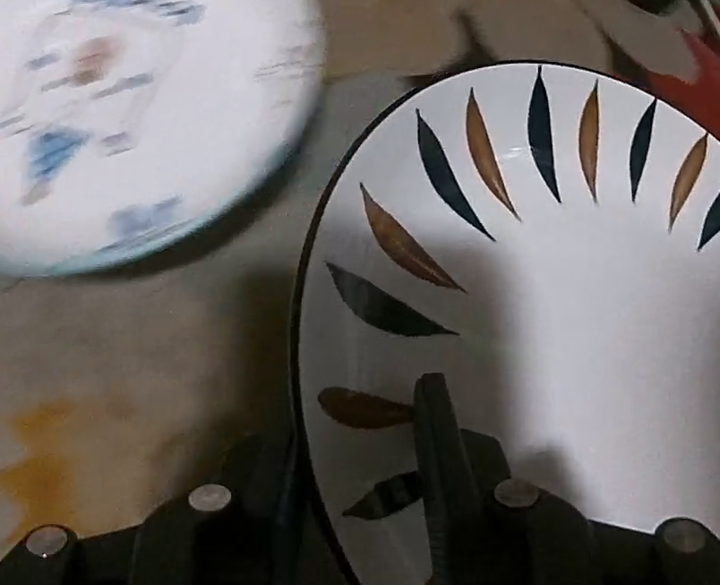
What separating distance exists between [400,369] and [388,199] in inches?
1.63

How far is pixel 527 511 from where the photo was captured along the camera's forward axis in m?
0.075

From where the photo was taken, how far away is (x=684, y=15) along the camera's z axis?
1.215 feet

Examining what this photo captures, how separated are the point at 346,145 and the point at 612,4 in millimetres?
261

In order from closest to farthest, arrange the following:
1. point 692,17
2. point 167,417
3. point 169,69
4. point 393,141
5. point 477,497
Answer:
1. point 477,497
2. point 393,141
3. point 167,417
4. point 169,69
5. point 692,17

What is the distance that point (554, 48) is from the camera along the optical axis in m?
0.295

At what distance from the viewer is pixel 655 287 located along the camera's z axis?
16.7 centimetres

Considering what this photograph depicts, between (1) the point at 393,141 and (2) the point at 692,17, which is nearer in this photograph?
(1) the point at 393,141

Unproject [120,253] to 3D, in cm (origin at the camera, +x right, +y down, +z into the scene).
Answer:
(-7.9, -1.2, 16.9)

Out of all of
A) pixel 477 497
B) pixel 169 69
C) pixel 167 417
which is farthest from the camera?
pixel 169 69

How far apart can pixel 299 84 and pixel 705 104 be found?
317 millimetres

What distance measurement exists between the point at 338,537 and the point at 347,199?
0.236ft

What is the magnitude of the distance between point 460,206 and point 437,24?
170mm

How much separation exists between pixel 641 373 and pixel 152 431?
164 millimetres

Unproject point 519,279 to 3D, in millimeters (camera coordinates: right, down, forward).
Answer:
(46, -3, 154)

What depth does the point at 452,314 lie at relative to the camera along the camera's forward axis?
141 mm

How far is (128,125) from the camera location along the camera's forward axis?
19.8cm

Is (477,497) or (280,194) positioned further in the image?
(280,194)

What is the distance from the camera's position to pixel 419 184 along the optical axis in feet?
0.468

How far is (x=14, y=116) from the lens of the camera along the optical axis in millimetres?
184

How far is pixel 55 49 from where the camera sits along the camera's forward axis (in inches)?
7.73

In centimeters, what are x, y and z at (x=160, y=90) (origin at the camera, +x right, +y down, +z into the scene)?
(-8.3, -8.2, 20.6)

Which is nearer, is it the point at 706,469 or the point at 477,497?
the point at 477,497
